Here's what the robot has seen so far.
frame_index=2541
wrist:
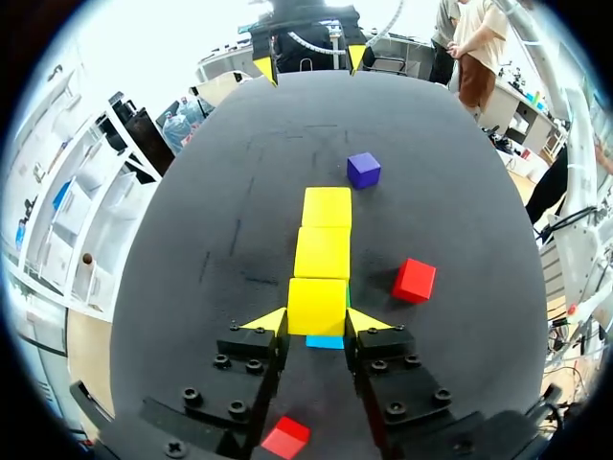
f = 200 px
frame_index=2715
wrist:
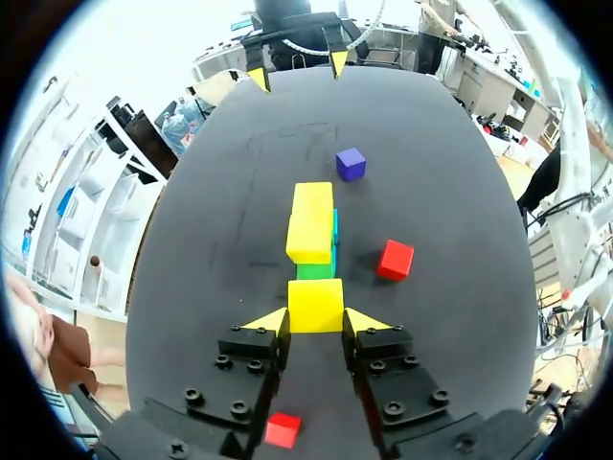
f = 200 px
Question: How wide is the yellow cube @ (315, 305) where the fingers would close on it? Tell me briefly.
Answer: The yellow cube @ (315, 305): about 2.9 cm.

